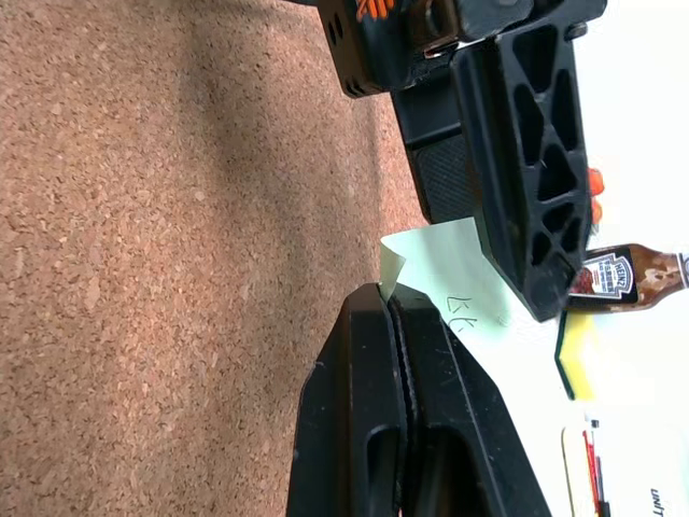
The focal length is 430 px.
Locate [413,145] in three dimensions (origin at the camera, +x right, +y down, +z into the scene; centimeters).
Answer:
(2.3, -3.4, 12.7)

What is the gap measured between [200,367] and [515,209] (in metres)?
0.10

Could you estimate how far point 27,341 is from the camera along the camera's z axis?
101 mm

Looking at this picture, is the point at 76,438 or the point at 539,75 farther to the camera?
the point at 76,438

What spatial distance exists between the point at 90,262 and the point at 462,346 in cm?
10.1

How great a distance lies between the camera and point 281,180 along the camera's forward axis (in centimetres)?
17.8

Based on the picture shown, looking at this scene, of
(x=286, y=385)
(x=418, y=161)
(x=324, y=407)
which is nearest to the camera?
(x=324, y=407)

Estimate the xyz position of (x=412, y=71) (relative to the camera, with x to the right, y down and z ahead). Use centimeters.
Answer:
(1.5, -3.8, 8.6)

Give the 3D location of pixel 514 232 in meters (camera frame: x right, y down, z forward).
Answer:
(0.039, -0.006, 0.093)

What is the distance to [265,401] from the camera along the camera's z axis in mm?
151

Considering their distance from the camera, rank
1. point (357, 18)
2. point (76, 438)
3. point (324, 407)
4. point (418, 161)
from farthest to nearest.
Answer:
point (418, 161) > point (76, 438) > point (357, 18) > point (324, 407)

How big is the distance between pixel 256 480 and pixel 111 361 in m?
0.07

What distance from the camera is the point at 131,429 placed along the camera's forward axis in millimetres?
115

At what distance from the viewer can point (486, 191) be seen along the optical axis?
9.1 centimetres

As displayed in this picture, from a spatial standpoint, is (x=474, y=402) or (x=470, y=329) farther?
(x=470, y=329)

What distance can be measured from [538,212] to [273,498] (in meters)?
0.13

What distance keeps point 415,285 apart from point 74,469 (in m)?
0.10

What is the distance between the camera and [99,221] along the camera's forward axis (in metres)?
0.12

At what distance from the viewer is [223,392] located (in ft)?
0.46

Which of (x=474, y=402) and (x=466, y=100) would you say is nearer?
(x=474, y=402)

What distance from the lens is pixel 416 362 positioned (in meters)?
0.07

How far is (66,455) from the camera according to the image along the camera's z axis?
0.337 feet

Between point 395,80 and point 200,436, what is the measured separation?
11.6 centimetres
